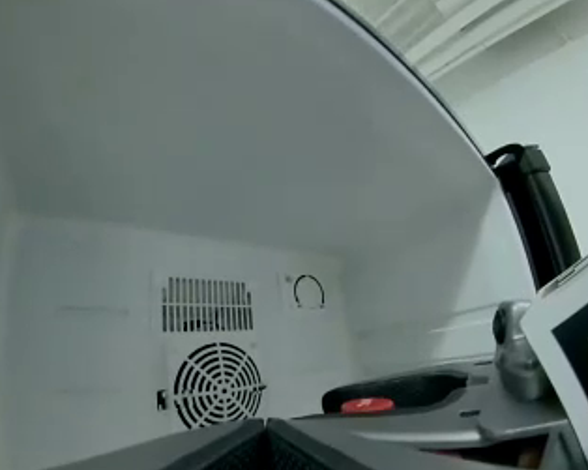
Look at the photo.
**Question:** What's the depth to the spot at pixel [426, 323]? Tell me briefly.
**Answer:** Around 26.0 cm.

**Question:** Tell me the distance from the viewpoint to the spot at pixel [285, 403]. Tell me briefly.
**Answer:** Maybe 24.8 cm.

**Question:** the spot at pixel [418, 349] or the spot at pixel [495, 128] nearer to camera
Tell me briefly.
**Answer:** It's the spot at pixel [418, 349].

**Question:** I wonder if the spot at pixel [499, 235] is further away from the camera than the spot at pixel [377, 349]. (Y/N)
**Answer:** N

